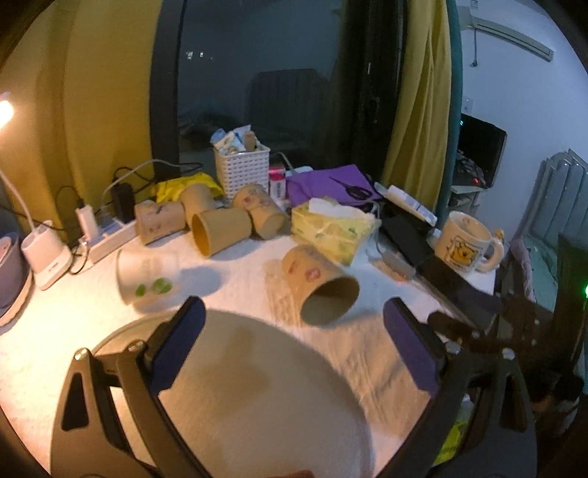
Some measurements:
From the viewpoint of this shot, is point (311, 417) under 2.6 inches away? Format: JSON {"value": false}
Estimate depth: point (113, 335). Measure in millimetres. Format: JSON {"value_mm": 188}
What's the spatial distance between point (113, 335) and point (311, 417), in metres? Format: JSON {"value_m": 0.239}
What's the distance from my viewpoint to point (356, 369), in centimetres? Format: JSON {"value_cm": 19.8}
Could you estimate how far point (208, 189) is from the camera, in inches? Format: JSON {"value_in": 15.7}
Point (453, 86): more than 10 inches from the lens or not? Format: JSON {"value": true}
